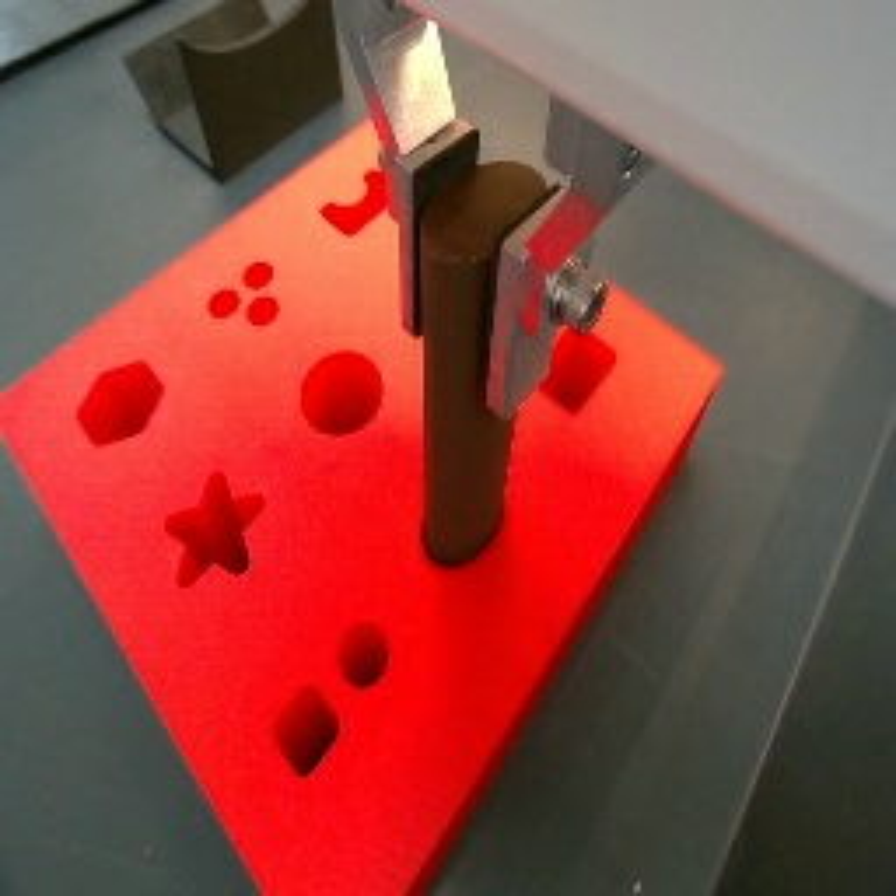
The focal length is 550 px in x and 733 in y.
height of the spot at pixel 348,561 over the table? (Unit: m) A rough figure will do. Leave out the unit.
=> 0.05
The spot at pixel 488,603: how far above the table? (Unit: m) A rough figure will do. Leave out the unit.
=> 0.05
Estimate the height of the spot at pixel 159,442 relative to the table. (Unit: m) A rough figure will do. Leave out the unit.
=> 0.05
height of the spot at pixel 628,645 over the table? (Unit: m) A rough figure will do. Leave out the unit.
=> 0.00
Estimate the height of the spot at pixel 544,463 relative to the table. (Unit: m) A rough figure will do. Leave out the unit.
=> 0.05
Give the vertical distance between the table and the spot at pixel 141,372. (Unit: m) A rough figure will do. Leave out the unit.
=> 0.04
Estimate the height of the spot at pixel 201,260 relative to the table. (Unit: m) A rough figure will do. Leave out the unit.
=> 0.05
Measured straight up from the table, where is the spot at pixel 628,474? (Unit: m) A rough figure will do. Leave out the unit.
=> 0.05
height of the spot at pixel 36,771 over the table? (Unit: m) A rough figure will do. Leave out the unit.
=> 0.00
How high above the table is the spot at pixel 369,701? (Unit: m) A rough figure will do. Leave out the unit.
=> 0.05
